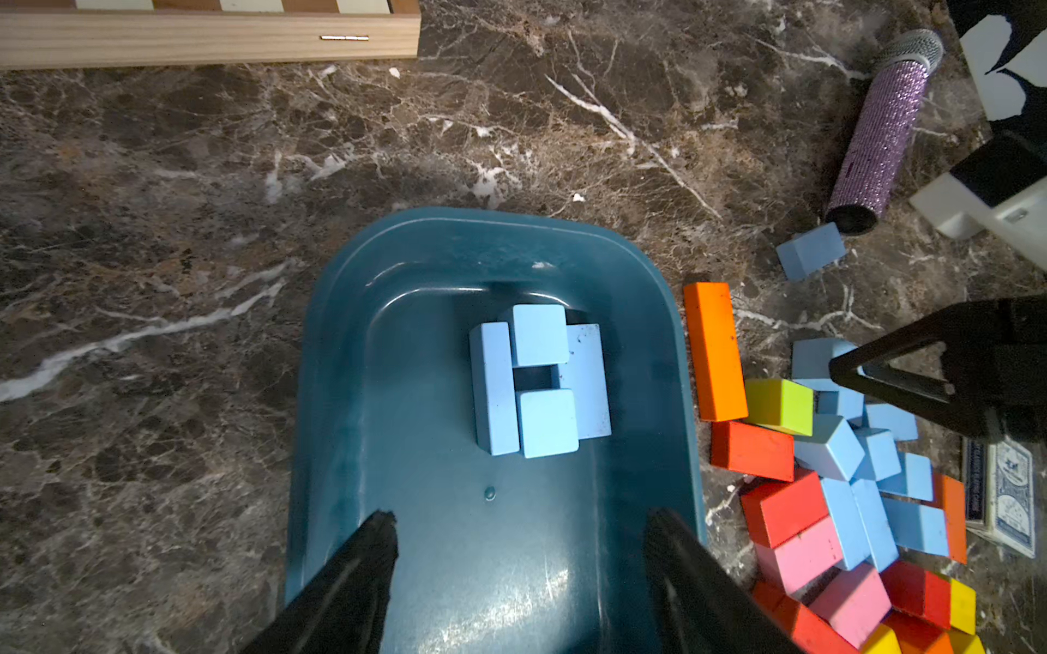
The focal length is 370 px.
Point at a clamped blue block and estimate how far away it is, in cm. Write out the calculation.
Position in the image: (910, 484)
Opposite edges: (904, 496), (912, 454)
Span in the image = √((912 − 904)² + (496 − 454)²) = 43 px
Real span ≈ 3.0 cm
Distance = focal length × real span / span in the image = 370 × 3.0 / 43 = 25.8 cm
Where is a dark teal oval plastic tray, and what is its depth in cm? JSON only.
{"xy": [518, 568], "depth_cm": 19.7}
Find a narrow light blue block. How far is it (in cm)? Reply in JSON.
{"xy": [488, 337], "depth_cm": 18.4}
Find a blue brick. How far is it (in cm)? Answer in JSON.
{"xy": [918, 523], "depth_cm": 26.9}
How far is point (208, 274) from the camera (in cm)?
17.7
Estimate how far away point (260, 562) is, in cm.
16.5
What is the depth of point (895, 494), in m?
0.275
